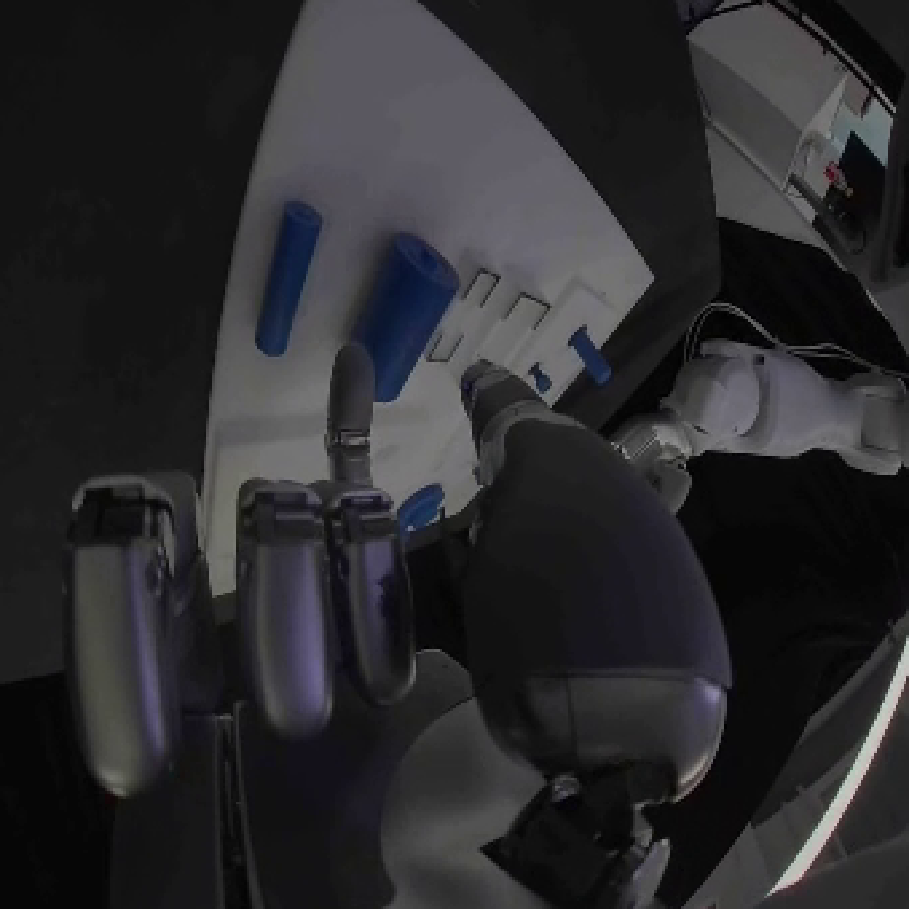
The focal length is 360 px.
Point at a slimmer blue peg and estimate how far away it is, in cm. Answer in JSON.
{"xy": [288, 277], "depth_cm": 11.8}
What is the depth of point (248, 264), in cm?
12.2
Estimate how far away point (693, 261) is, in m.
0.359
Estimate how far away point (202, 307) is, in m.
0.124
